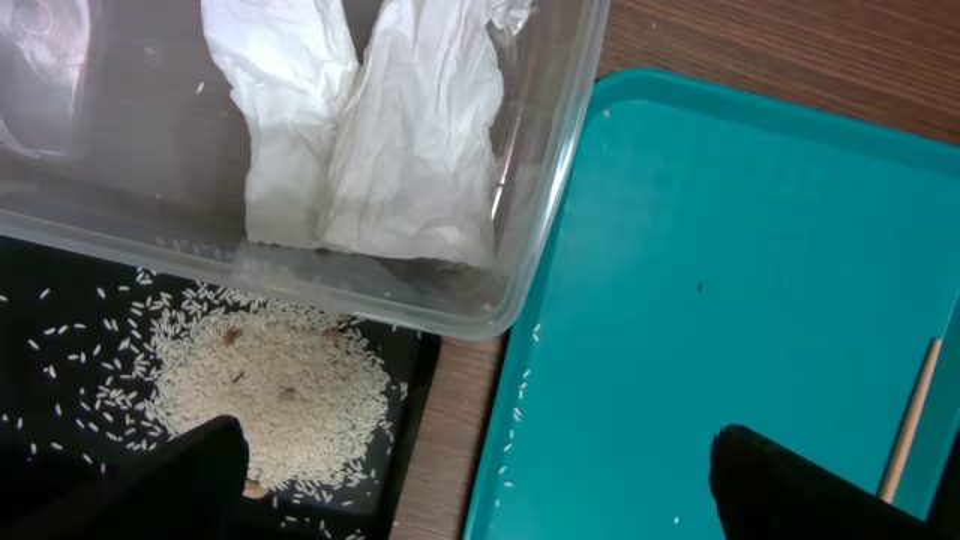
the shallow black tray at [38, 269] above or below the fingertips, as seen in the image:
Above.
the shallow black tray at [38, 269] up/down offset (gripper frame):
Down 49 mm.
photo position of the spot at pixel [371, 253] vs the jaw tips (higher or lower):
Higher.
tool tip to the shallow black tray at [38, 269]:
315 mm.
